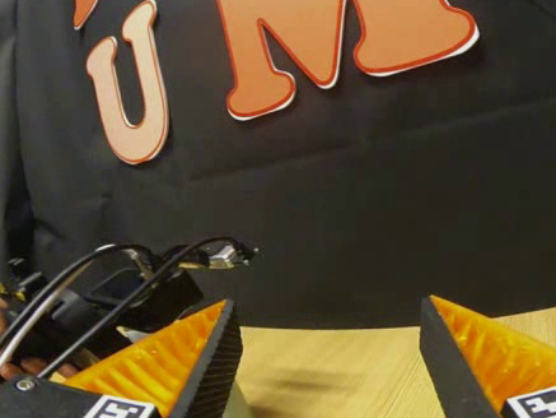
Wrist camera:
camera range to point column 522, row 277 ... 46.5 cm.
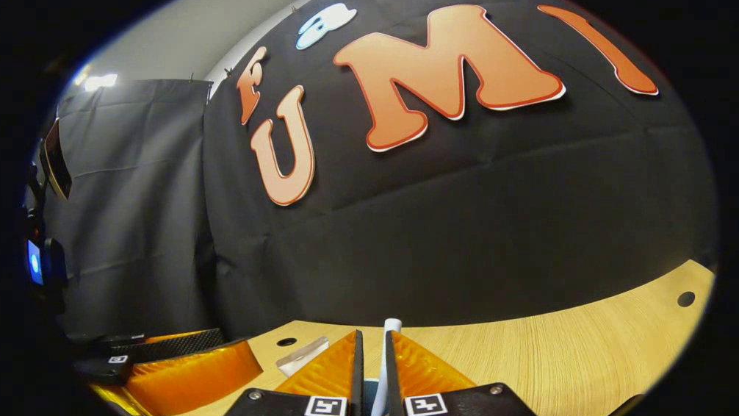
camera range to point column 327, row 391 ... 6.7 cm.
